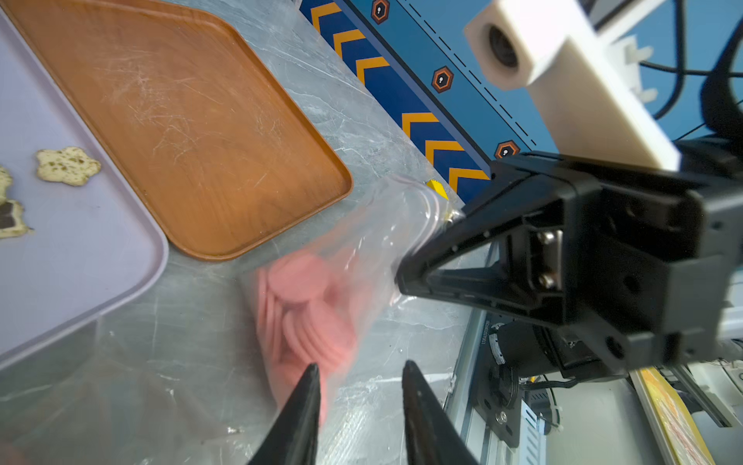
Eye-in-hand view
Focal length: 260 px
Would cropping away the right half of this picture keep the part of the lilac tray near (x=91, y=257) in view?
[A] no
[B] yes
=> [B] yes
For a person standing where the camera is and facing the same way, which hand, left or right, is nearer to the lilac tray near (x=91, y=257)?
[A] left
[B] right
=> [A] left
